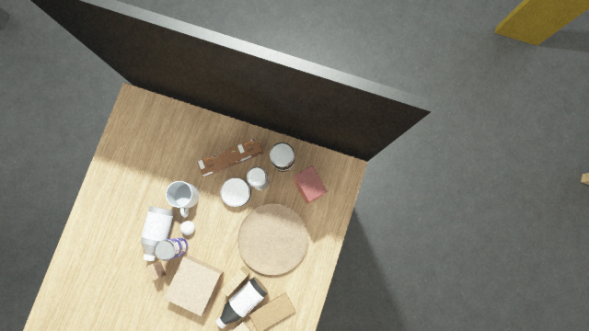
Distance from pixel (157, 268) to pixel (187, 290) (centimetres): 10.5
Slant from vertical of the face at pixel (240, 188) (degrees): 90
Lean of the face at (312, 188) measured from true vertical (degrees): 90
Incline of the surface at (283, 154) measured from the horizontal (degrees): 0
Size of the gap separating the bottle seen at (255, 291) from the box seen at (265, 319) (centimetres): 0.9
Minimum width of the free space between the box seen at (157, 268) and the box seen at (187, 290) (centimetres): 3.4
